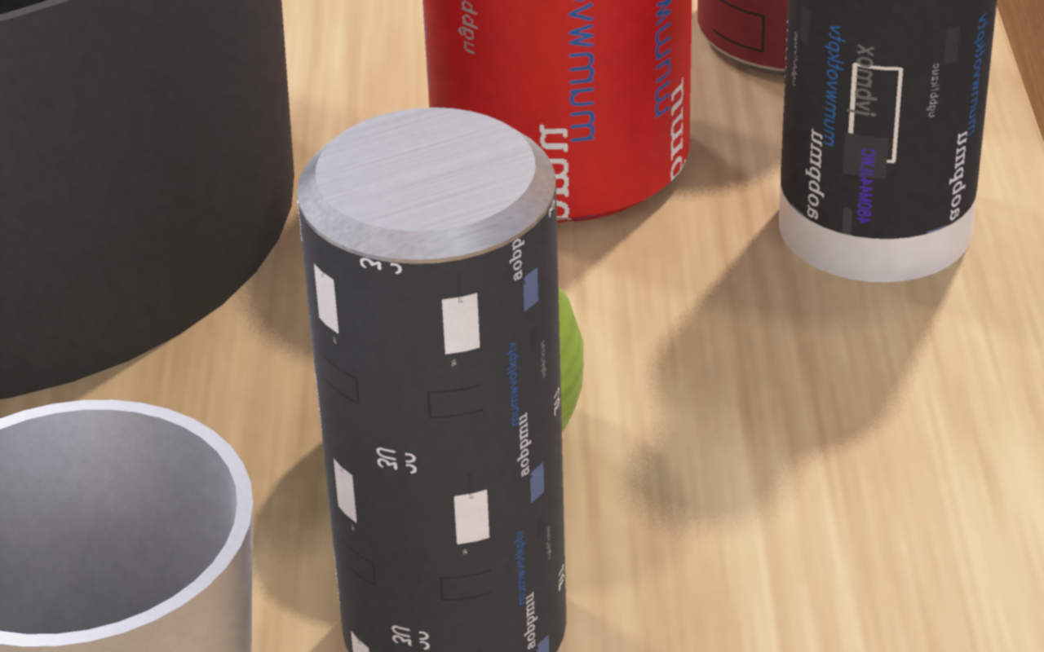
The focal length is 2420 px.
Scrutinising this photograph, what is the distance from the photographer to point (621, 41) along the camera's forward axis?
0.67 m

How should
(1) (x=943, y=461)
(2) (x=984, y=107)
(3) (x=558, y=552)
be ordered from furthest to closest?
(2) (x=984, y=107) > (1) (x=943, y=461) > (3) (x=558, y=552)

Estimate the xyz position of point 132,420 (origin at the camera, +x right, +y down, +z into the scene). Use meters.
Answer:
(-0.078, 0.019, 0.486)

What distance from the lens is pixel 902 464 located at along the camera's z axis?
2.030 feet

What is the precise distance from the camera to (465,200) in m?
0.48

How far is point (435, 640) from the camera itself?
53.9 centimetres

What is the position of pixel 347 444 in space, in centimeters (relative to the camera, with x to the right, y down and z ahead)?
(-3.7, 2.5, 51.4)

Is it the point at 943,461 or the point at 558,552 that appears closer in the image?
the point at 558,552

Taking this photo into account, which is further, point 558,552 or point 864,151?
point 864,151

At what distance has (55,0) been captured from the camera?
1.933 feet

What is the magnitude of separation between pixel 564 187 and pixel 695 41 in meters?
0.12

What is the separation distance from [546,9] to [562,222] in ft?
0.25

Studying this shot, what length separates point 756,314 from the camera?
670mm

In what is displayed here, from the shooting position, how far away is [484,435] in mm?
505

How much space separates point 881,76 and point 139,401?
21.6 cm

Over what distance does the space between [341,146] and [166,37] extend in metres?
0.13

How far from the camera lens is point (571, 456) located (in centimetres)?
62.5

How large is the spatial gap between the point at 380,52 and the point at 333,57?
1.5 cm

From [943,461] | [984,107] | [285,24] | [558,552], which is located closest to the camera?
[558,552]

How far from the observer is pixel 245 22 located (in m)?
0.65

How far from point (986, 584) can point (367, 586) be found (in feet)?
0.50

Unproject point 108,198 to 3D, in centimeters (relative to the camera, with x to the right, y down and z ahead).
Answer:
(-10.8, -3.3, 62.8)
